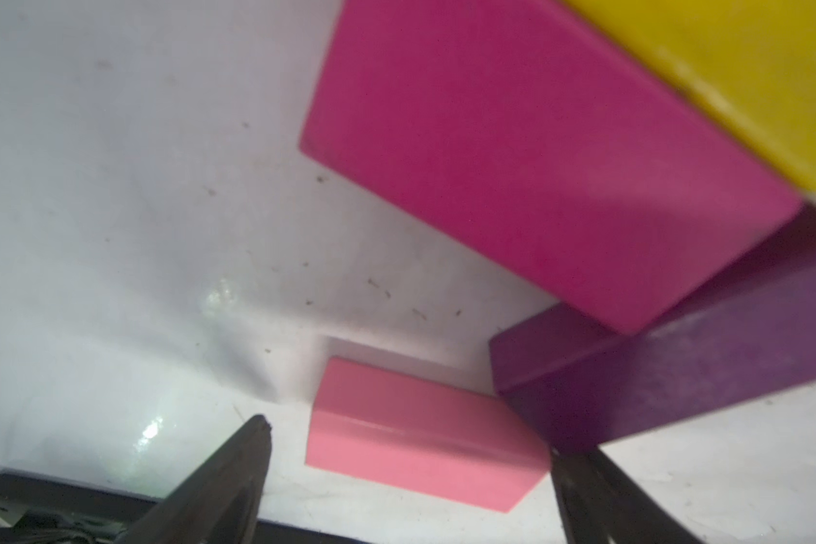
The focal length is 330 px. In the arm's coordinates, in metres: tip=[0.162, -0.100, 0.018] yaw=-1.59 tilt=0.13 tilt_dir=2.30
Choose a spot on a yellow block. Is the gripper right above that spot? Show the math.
Yellow block: at (734, 50)
Spot straight below the gripper: (412, 434)
Offset right in the picture ≈ 0.035 m
Offset up in the picture ≈ 0.092 m
Picture right, in the arm's axes = (cos(yaw), sin(yaw)) = (cos(-1.59), sin(-1.59)) = (-0.019, -1.000)
Picture up, in the arm's axes = (-sin(yaw), cos(yaw)) = (1.000, -0.019)
Move = offset right × picture right + offset up × picture up = 0.035 × (-0.019, -1.000) + 0.092 × (1.000, -0.019) = (0.091, -0.037) m
Target = tip + move = (0.162, -0.100) + (0.091, -0.037) = (0.253, -0.137) m
Length of the move = √(0.091² + (-0.037)²) = 0.098 m
Lined up (within 0.02 m)? 0.098 ≥ 0.02, so no
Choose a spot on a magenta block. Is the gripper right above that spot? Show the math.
Magenta block: at (532, 155)
Spot straight below the gripper: (412, 434)
Offset right in the picture ≈ 0.016 m
Offset up in the picture ≈ 0.081 m
Picture right, in the arm's axes = (cos(yaw), sin(yaw)) = (cos(-1.59), sin(-1.59)) = (-0.019, -1.000)
Picture up, in the arm's axes = (-sin(yaw), cos(yaw)) = (1.000, -0.019)
Move = offset right × picture right + offset up × picture up = 0.016 × (-0.019, -1.000) + 0.081 × (1.000, -0.019) = (0.081, -0.018) m
Target = tip + move = (0.162, -0.100) + (0.081, -0.018) = (0.243, -0.118) m
Length of the move = √(0.081² + (-0.018)²) = 0.083 m
Lined up (within 0.02 m)? 0.083 ≥ 0.02, so no
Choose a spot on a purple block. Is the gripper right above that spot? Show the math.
Purple block: at (708, 365)
Spot straight below the gripper: (412, 434)
Offset right in the picture ≈ 0.053 m
Offset up in the picture ≈ 0.048 m
Picture right, in the arm's axes = (cos(yaw), sin(yaw)) = (cos(-1.59), sin(-1.59)) = (-0.019, -1.000)
Picture up, in the arm's axes = (-sin(yaw), cos(yaw)) = (1.000, -0.019)
Move = offset right × picture right + offset up × picture up = 0.053 × (-0.019, -1.000) + 0.048 × (1.000, -0.019) = (0.047, -0.054) m
Target = tip + move = (0.162, -0.100) + (0.047, -0.054) = (0.209, -0.154) m
Length of the move = √(0.047² + (-0.054)²) = 0.072 m
Lined up (within 0.02 m)? 0.072 ≥ 0.02, so no
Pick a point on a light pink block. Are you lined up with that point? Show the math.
Light pink block: at (422, 431)
Spot straight below the gripper: (412, 434)
Offset right in the picture ≈ 0.004 m
Offset up in the picture ≈ 0.018 m
Picture right, in the arm's axes = (cos(yaw), sin(yaw)) = (cos(-1.59), sin(-1.59)) = (-0.019, -1.000)
Picture up, in the arm's axes = (-sin(yaw), cos(yaw)) = (1.000, -0.019)
Move = offset right × picture right + offset up × picture up = 0.004 × (-0.019, -1.000) + 0.018 × (1.000, -0.019) = (0.018, -0.004) m
Target = tip + move = (0.162, -0.100) + (0.018, -0.004) = (0.180, -0.104) m
Length of the move = √(0.018² + (-0.004)²) = 0.018 m
Lined up (within 0.02 m)? 0.018 < 0.02, so yes
